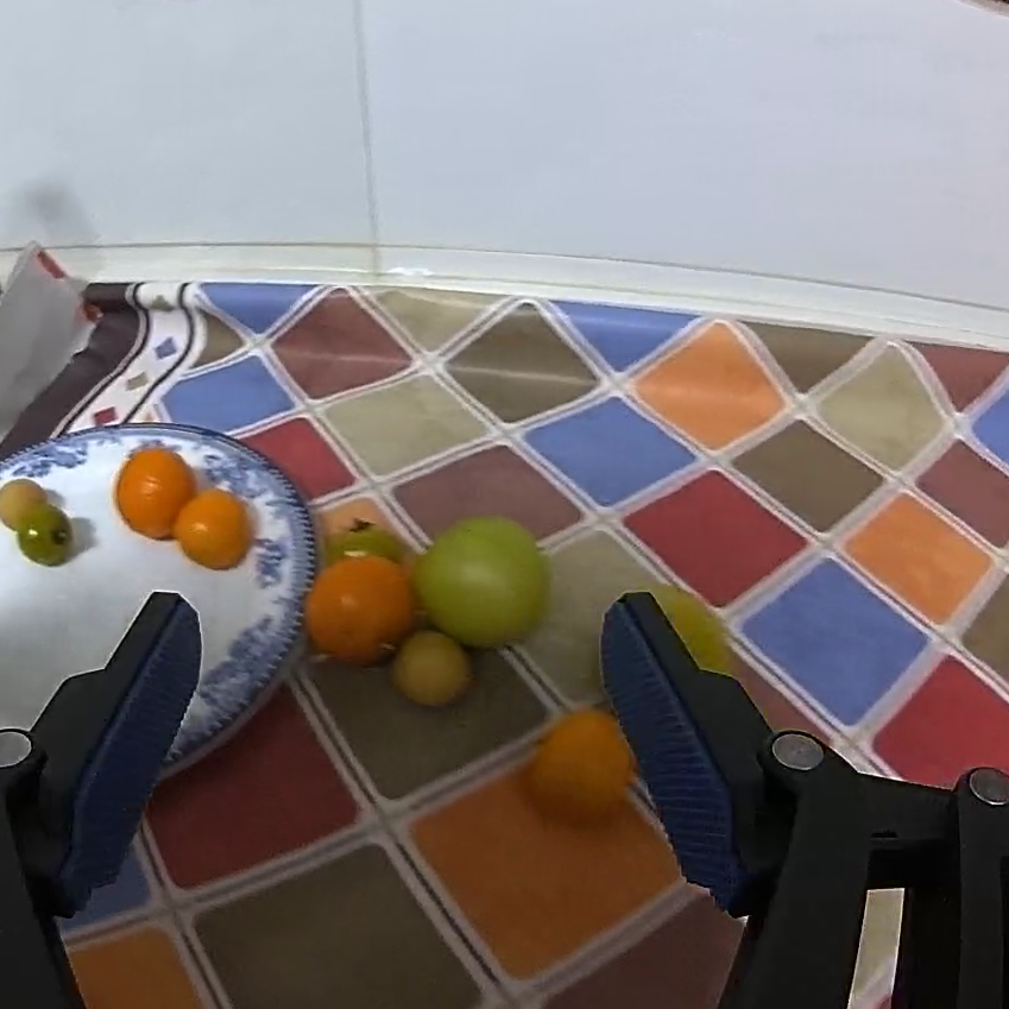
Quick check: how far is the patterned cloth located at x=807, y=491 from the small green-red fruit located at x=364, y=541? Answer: I'd say 225 mm.
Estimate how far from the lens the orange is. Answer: Close to 255 mm.
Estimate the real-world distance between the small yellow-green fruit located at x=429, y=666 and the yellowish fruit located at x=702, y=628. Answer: Close to 96 mm.
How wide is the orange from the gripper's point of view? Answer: 40 mm or so.
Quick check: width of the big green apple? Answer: It's about 48 mm across.
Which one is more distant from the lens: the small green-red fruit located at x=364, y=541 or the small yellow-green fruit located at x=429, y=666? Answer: The more distant is the small green-red fruit.
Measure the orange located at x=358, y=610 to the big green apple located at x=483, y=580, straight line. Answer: About 46 mm.
